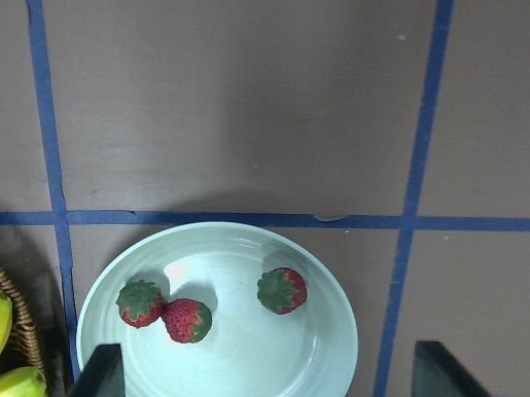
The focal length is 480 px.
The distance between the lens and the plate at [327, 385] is thirty-six centimetres.
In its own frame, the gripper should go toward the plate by five centimetres to the right and eleven centimetres down.
